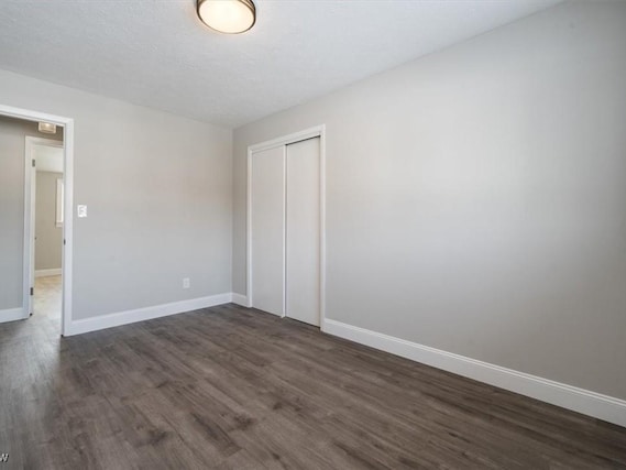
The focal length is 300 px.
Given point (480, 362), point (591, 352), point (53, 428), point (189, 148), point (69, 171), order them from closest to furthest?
1. point (53, 428)
2. point (591, 352)
3. point (480, 362)
4. point (69, 171)
5. point (189, 148)

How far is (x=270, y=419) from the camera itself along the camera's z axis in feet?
5.84

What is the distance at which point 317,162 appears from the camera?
3.47 m

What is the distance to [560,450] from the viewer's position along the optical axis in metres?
1.61

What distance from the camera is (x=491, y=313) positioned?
2.27m

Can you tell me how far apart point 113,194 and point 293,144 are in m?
2.18

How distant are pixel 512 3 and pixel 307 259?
2.75m

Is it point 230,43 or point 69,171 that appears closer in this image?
point 230,43

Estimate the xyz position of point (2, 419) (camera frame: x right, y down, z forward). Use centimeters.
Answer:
(-183, 109, 168)

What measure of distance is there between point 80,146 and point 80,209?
675mm

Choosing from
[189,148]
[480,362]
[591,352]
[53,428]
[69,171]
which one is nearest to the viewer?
[53,428]

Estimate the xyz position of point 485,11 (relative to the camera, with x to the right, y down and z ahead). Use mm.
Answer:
(1140, -1482, 2050)

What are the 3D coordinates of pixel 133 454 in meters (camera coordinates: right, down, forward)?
(-0.91, 1.10, 1.47)

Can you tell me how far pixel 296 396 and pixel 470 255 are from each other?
1.65 metres

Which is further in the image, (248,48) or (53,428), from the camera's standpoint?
(248,48)

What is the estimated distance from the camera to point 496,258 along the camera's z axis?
2.24 meters

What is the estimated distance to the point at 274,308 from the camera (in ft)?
12.9

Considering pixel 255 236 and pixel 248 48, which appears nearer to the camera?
pixel 248 48

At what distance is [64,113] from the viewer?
3.01 metres

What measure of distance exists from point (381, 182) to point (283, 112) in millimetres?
1719

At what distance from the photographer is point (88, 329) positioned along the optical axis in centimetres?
316

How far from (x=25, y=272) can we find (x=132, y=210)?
1.57 meters

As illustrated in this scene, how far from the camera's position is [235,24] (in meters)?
1.99
